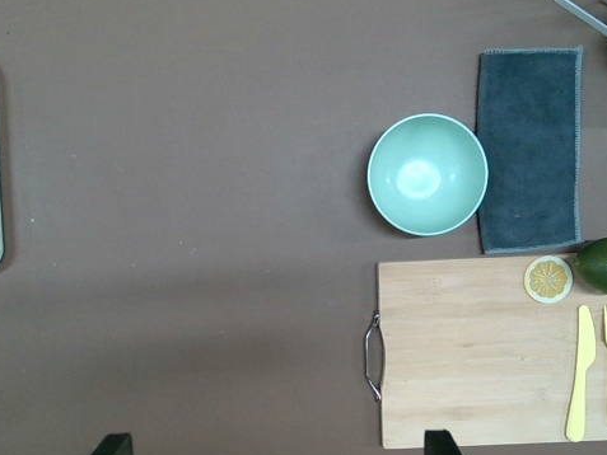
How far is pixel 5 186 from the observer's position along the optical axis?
60.6 cm

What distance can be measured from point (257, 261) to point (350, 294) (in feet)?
0.396

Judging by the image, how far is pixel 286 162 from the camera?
1.963 ft

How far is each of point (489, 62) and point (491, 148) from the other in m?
0.100

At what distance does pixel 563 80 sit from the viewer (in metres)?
0.586

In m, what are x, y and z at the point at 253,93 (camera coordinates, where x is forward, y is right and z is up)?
(0.597, -0.059, 0.159)

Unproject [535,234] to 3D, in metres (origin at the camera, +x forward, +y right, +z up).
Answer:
(0.591, 0.281, -0.009)

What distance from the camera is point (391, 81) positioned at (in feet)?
1.947

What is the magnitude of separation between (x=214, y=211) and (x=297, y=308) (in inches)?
6.10

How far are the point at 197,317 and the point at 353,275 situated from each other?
19.8 centimetres

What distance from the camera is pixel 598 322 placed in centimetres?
58.5

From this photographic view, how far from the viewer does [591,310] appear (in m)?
0.584

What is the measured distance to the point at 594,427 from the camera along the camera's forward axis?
588 mm

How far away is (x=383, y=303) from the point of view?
23.21 inches

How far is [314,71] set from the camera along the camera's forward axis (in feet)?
1.951

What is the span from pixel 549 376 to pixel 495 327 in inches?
3.68

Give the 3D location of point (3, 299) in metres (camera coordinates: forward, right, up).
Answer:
(0.609, -0.373, -0.090)

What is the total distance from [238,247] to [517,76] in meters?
0.389
